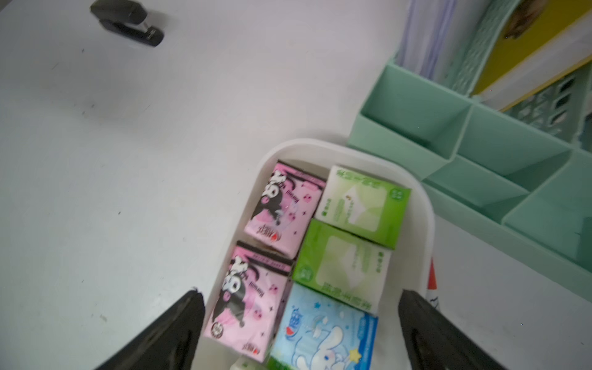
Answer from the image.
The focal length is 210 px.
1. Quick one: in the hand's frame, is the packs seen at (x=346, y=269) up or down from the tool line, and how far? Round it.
The up/down offset of the packs seen at (x=346, y=269) from the tool axis, in the end effector's frame, is 4 cm down.
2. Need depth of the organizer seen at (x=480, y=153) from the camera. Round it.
The distance between the lens and the organizer seen at (x=480, y=153) is 21 cm.
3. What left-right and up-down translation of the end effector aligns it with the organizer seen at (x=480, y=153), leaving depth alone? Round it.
Depth aside, aligning with the organizer seen at (x=480, y=153) needs a move of 19 cm right and 2 cm up.
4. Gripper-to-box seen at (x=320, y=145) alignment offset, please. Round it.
For a straight-on approach to the box seen at (x=320, y=145), shift the end effector 2 cm right and 3 cm up.
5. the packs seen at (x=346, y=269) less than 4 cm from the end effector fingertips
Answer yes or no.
No
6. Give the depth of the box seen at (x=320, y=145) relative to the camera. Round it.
The estimated depth of the box seen at (x=320, y=145) from the camera is 20 cm.
